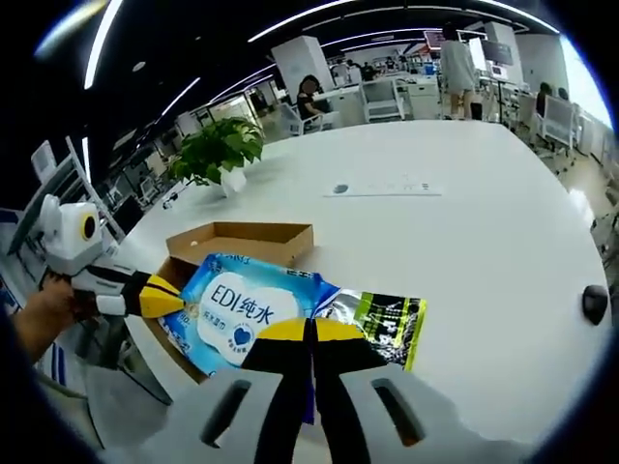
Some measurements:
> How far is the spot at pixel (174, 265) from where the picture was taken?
That's 389 mm.
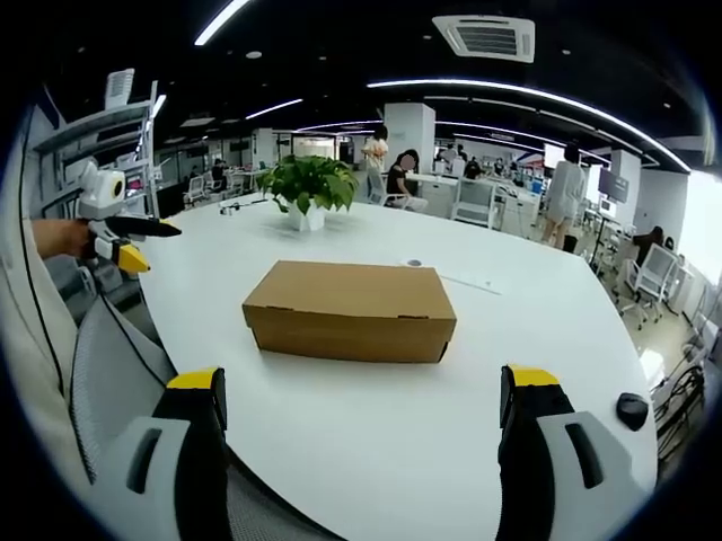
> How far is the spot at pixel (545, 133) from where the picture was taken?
That's 3918 mm.
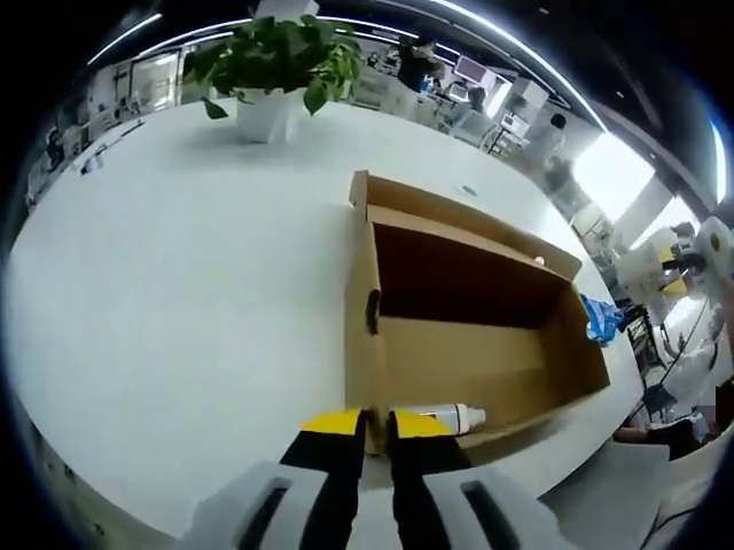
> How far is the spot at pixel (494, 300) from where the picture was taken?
That's 264 mm.
